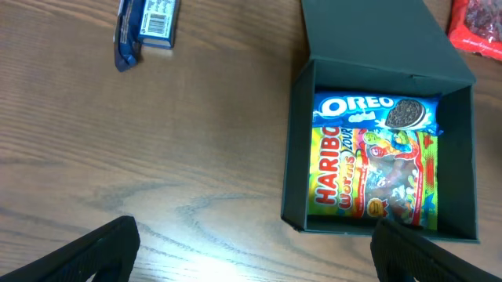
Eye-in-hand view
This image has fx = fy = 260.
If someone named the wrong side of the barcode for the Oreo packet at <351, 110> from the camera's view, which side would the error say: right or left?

left

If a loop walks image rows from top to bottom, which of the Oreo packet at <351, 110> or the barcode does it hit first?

the barcode

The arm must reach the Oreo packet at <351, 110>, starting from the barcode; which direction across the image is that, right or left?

right

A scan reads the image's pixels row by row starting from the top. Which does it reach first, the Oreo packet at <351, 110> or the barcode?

the barcode

